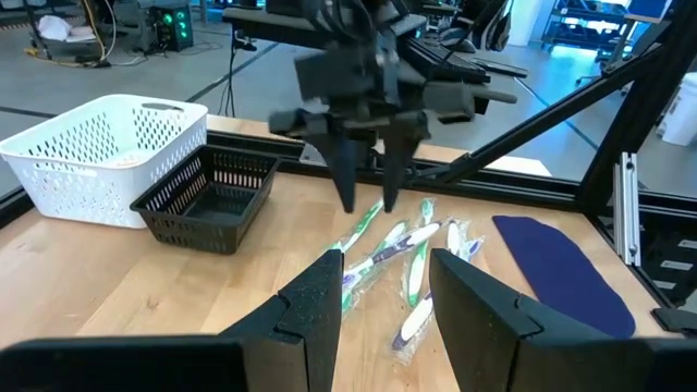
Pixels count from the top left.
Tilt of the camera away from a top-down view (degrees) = 56
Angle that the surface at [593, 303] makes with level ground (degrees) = 1
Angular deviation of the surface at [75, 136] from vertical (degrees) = 4
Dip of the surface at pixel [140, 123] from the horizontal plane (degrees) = 83
